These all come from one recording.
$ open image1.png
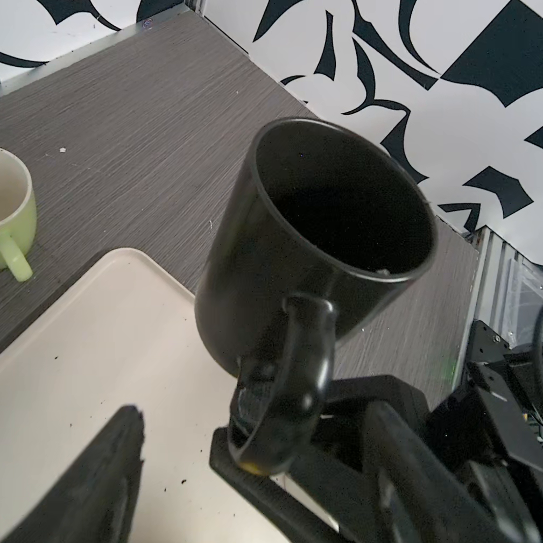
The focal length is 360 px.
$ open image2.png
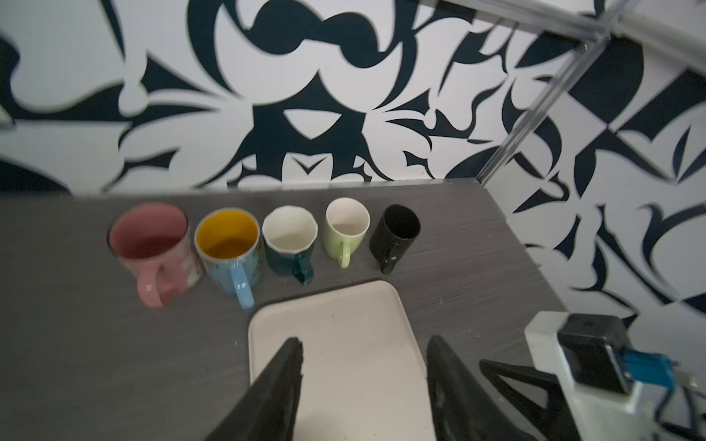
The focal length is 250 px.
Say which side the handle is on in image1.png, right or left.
left
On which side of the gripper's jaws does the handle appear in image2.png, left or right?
left
